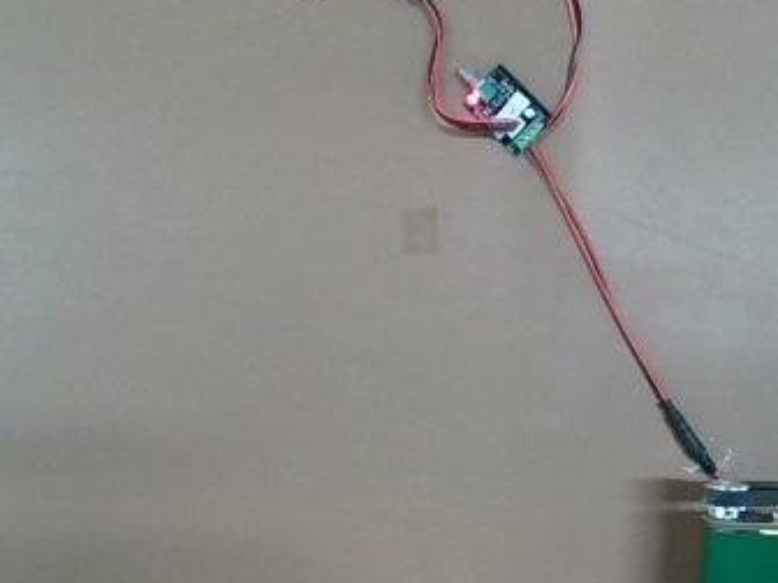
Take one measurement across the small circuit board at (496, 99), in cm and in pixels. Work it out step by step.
Actual span: about 6.4 cm
Edges: (465, 68), (535, 138)
Span in pixels = sqrt((535 - 465)^2 + (138 - 68)^2) = 99 px
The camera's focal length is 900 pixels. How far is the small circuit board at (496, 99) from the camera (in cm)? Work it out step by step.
Depth = focal length * actual span / span in pixels = 900 * 6.4 / 99 = 58.2 cm
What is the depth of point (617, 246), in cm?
59.6
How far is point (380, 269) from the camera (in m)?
0.592
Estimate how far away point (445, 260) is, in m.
0.593
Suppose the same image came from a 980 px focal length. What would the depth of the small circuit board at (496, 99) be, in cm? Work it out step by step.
Depth = focal length * actual span / span in pixels = 980 * 6.4 / 99 = 63.4 cm
